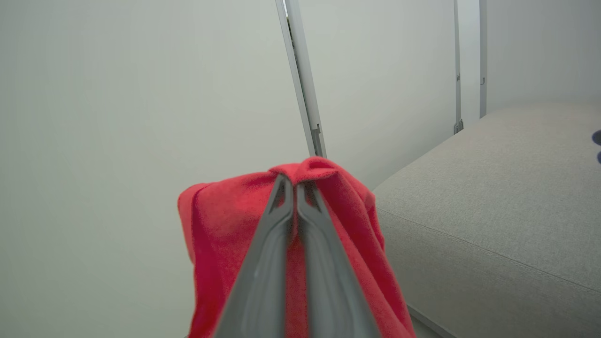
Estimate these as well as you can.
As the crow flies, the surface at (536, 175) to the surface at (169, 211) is 82.6 cm.
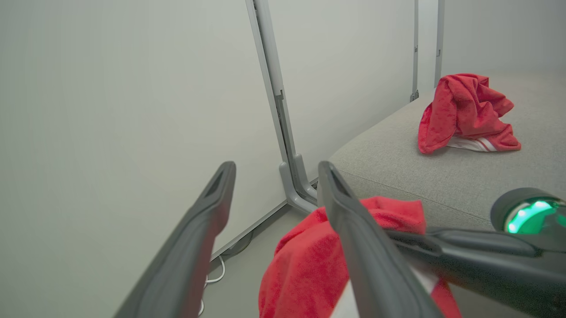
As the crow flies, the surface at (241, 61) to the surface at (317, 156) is 50.9 cm.
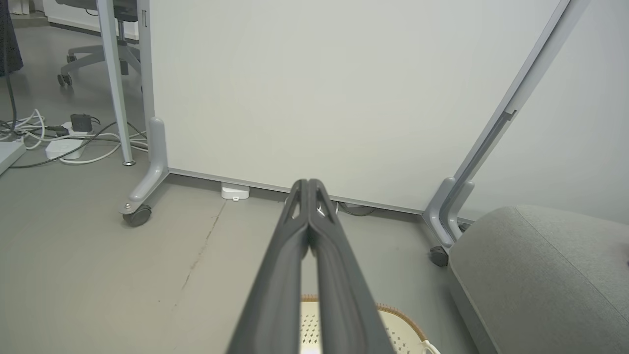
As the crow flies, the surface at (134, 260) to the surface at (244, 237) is 27.3 cm.
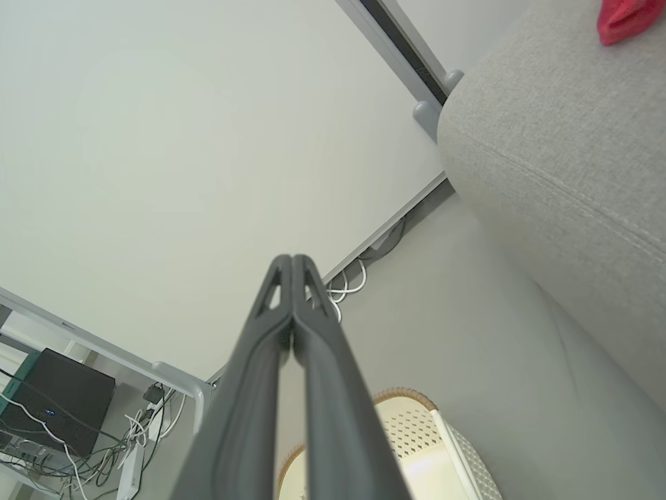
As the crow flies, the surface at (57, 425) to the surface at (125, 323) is 127.5 cm.
